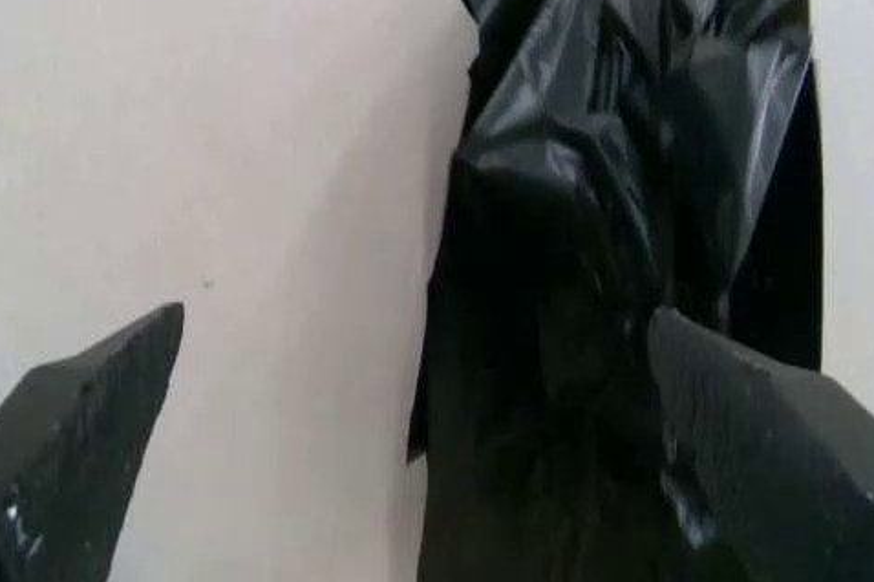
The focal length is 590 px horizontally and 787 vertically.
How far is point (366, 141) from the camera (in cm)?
46.0
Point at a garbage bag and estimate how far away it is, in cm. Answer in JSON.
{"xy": [591, 180], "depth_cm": 37.7}
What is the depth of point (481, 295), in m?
0.420
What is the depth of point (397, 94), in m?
0.457
